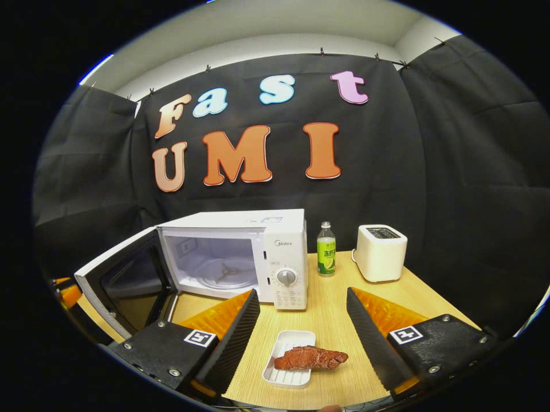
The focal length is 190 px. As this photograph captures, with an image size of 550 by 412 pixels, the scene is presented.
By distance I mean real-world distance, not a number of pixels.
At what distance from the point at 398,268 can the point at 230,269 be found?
51.1 centimetres

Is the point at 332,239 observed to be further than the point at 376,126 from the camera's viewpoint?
No

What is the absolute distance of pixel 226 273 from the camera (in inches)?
20.39

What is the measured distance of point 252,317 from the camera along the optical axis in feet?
0.383

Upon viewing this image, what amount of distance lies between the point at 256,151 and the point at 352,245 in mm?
665

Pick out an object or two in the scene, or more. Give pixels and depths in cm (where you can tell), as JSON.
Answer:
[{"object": "pale wooden table", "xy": [327, 309], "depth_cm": 35.5}, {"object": "small white rectangular tray", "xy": [290, 379]}, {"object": "boxy white microwave oven", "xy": [252, 252]}]

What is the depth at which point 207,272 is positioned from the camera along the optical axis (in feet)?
1.716

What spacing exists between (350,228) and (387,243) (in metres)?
0.377

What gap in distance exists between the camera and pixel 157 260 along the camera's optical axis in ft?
1.350

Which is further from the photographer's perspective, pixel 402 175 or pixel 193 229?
pixel 402 175

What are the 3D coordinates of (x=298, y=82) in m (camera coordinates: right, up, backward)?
(0.095, 0.737, -0.753)

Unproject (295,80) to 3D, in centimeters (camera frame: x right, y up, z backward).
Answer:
(8.0, 75.8, -75.4)

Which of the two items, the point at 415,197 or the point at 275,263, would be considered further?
the point at 415,197

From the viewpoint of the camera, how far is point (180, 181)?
2.914 ft

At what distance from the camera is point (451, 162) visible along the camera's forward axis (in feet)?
1.676

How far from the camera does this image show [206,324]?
0.284ft

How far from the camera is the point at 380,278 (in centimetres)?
41.6

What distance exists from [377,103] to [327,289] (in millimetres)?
994
